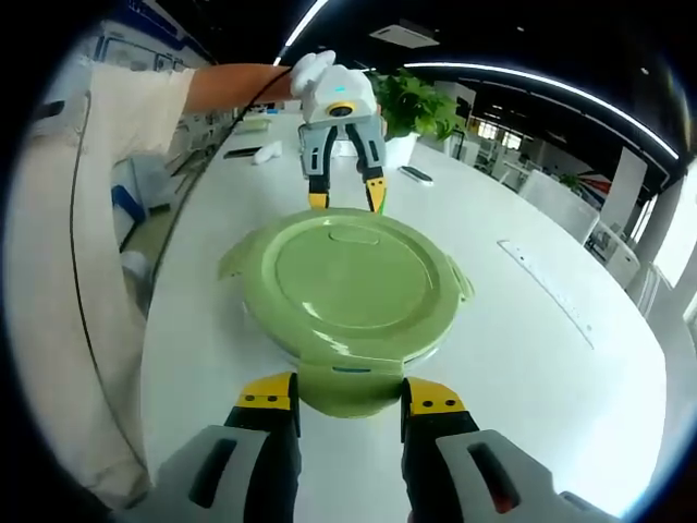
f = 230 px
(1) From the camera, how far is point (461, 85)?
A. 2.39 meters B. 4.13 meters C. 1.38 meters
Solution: B
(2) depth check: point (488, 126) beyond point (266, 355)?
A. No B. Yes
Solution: B
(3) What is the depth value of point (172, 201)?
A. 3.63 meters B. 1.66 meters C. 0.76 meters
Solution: B
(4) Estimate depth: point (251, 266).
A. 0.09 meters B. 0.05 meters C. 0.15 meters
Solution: C
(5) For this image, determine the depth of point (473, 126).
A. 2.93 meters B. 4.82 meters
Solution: B
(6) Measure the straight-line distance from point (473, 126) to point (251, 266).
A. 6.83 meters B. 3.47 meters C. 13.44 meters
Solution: A
